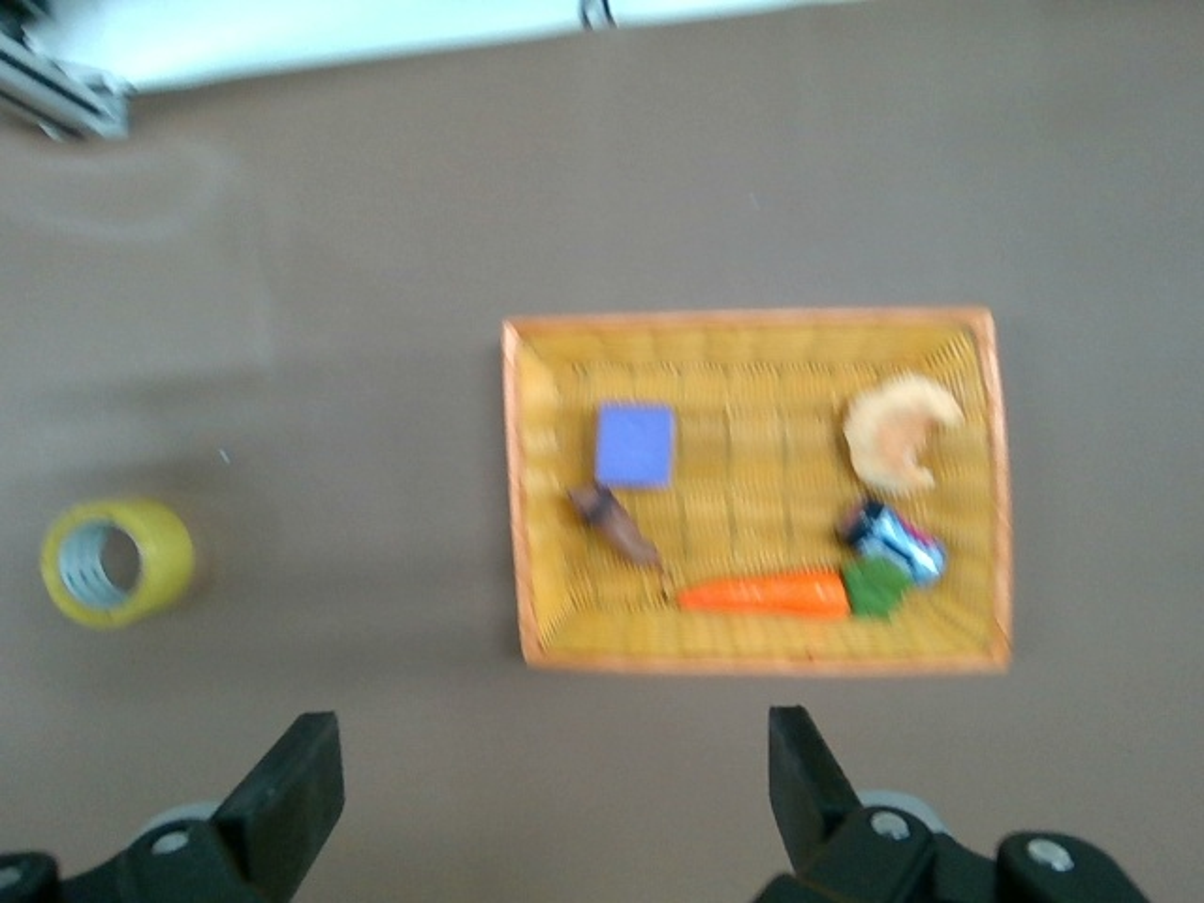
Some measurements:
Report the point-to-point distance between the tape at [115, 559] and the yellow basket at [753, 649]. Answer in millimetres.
594 mm.
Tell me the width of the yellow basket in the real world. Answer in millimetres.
399 mm.
